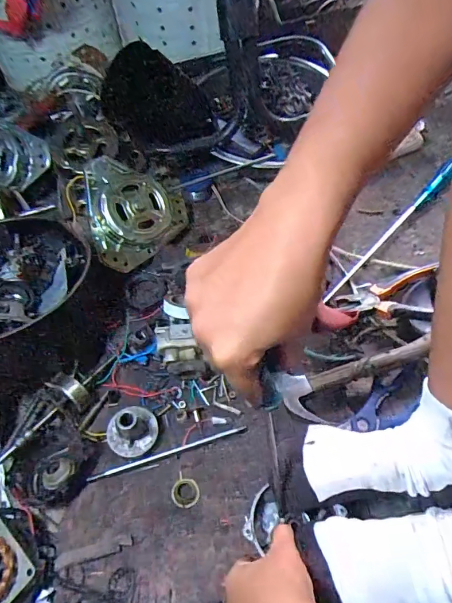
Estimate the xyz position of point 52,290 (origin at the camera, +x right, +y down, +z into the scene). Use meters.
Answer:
(-0.202, -0.012, 0.494)

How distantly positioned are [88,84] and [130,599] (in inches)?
29.28

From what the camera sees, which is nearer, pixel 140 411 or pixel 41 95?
pixel 140 411

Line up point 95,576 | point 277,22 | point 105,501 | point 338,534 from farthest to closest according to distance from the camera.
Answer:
point 277,22 > point 105,501 > point 95,576 > point 338,534

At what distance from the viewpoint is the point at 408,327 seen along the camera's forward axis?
58.7cm

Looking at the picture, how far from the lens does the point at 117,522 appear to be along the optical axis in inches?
17.89

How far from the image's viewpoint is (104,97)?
0.737 m

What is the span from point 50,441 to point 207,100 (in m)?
0.623

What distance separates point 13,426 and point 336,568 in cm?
38.4

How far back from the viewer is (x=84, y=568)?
42.9cm

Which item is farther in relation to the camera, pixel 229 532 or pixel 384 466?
pixel 229 532

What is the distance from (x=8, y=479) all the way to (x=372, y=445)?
0.400 meters

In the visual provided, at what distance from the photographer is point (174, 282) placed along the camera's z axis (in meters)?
0.626

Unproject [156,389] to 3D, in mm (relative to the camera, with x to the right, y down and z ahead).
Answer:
(-89, 112, 543)

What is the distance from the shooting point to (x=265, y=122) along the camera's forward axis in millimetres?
685

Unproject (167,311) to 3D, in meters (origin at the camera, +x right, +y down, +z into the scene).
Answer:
(-0.077, 0.013, 0.563)

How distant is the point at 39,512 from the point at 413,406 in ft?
1.463

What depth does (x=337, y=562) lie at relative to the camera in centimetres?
35.1

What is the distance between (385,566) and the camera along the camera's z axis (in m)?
0.343

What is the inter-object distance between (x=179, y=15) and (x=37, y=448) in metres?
0.734

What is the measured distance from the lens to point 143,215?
62.1 cm

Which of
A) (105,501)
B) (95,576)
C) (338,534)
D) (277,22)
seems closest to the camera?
(338,534)

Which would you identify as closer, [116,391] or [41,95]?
[116,391]
